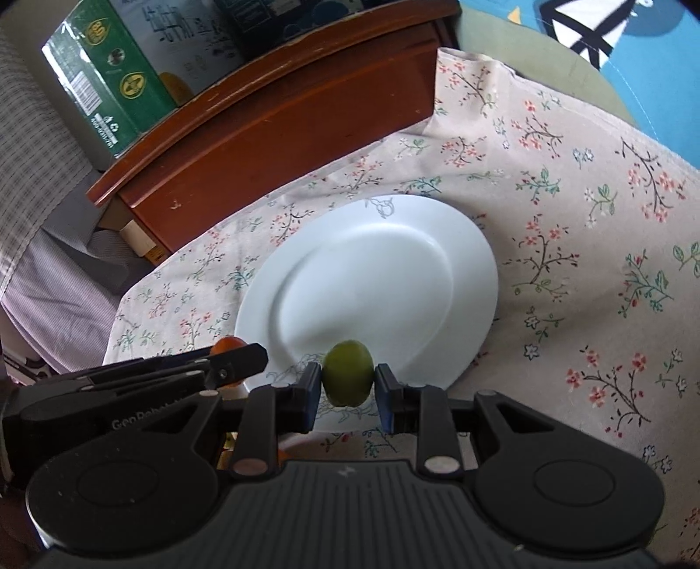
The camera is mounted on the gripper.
As for pixel 432,89 and pixel 180,548, the farther away is pixel 432,89.
From where the picture was taken, pixel 360,94 is about 31 centimeters away.
Pixel 75,359 has a depth from the camera of 51 centimeters.
Measured in 3D, the distance from pixel 192,88 to pixel 180,548 is 41 centimeters.
The depth at pixel 253,254 is 34 centimeters.
distance from pixel 360,94 to pixel 253,254 is roughly 21 centimeters
Of pixel 192,88 and pixel 398,453, the lower depth value goes to pixel 398,453.
